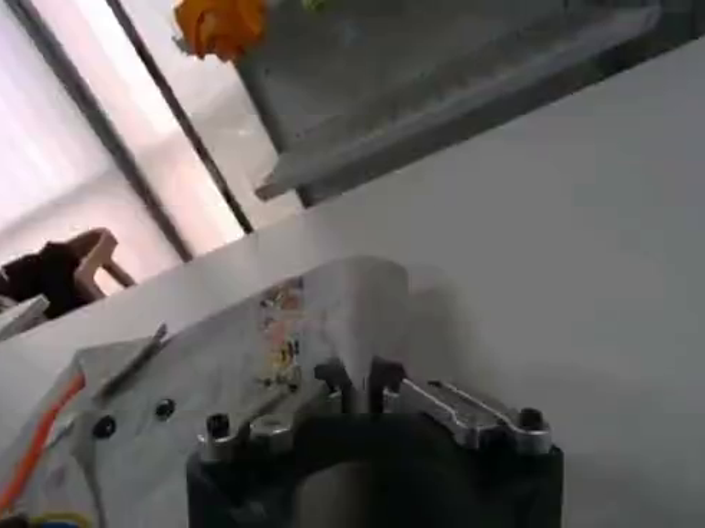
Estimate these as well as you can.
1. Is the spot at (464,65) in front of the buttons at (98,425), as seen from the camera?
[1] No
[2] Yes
[1] No
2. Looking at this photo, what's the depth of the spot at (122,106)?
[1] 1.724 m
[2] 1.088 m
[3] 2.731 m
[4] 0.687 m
[1] 1.724 m
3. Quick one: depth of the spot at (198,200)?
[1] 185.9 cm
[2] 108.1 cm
[1] 185.9 cm
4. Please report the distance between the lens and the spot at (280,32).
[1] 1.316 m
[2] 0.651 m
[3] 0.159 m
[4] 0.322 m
[1] 1.316 m
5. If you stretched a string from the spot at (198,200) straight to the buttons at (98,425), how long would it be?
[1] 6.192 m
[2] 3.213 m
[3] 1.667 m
[3] 1.667 m
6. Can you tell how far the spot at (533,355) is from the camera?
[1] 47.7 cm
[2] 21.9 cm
[2] 21.9 cm
